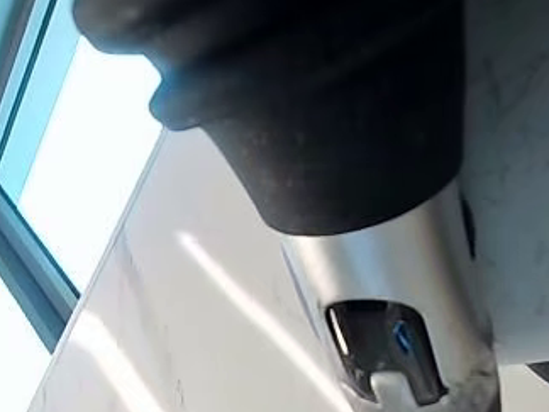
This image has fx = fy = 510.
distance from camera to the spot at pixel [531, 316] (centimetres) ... 8.0
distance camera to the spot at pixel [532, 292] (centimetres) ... 7.9
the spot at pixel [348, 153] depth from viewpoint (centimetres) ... 6.3
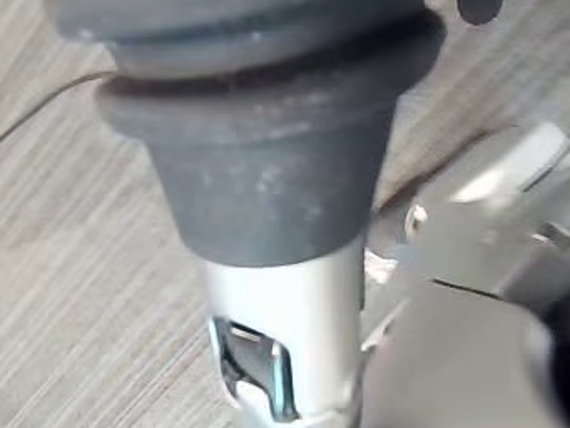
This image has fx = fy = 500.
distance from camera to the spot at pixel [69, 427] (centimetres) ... 70.1
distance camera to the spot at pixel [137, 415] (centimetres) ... 69.8
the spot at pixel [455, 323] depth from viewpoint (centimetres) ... 10.6
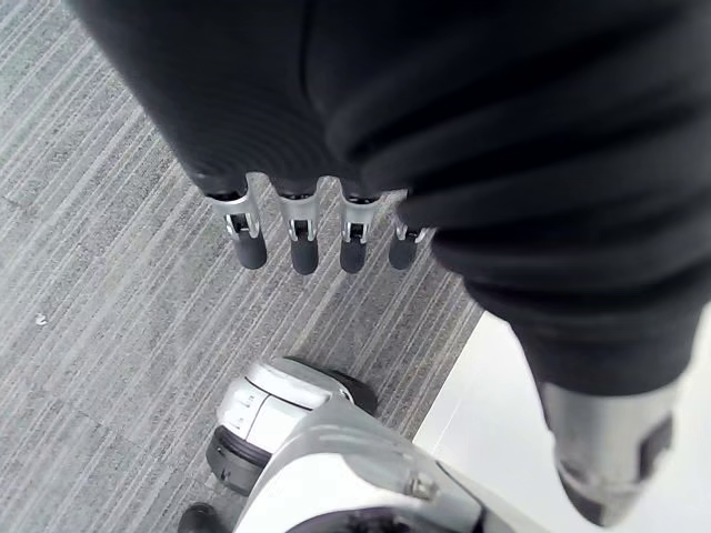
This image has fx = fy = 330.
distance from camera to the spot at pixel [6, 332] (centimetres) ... 52.4
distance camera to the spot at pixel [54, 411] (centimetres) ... 52.4
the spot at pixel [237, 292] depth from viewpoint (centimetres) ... 57.2
